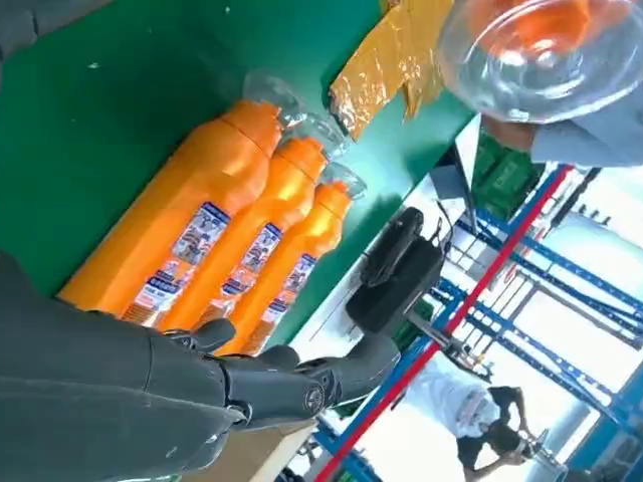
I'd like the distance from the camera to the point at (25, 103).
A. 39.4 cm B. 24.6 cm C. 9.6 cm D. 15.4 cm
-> B
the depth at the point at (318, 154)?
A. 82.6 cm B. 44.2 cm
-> B
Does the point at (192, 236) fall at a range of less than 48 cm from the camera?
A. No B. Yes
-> B
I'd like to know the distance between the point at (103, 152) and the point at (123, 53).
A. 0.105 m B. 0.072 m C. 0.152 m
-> B
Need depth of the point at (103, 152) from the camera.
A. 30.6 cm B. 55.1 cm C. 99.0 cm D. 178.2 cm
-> A
